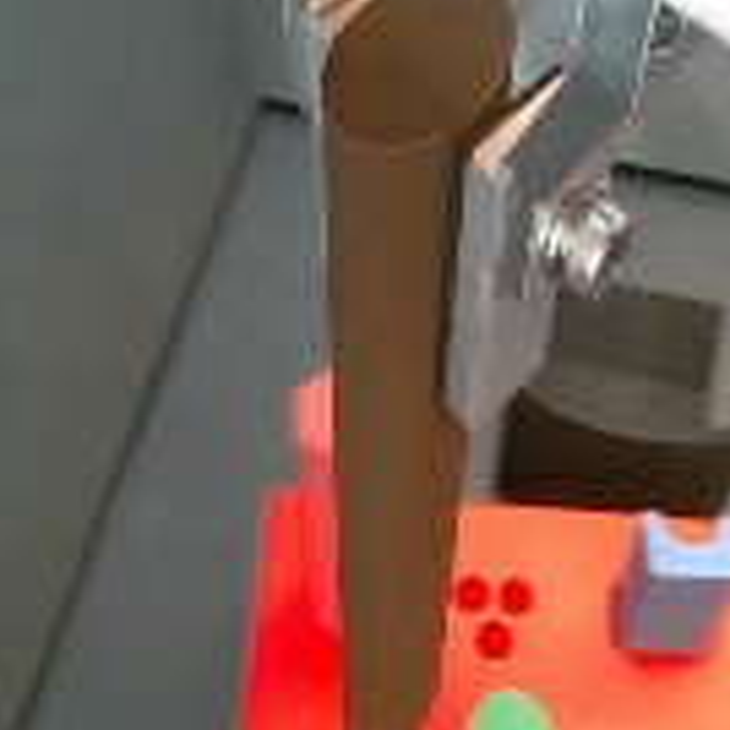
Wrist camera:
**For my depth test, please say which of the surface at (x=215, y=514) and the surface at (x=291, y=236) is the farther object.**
The surface at (x=291, y=236)

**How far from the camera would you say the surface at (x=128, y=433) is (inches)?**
19.2 in

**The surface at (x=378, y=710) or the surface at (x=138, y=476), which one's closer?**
The surface at (x=378, y=710)

